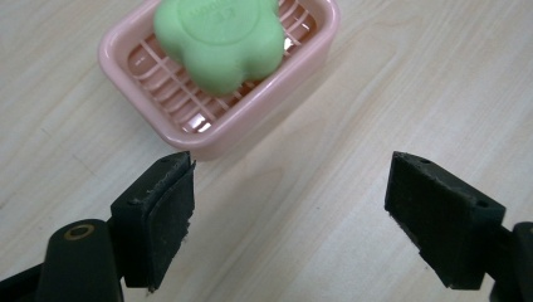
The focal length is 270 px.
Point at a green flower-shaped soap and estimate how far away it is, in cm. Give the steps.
Pixel: (220, 35)
Opposite edges: (162, 47), (283, 47)
Size in the image = 283 - 162 = 121 px
Actual size ≈ 5.9 cm
Depth = focal length * actual size / size in the image = 270 * 5.9 / 121 = 13.2 cm
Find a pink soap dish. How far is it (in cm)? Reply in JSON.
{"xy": [200, 122], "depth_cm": 15.4}
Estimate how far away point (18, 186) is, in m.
0.16
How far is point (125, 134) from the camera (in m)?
0.17
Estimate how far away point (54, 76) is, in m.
0.17
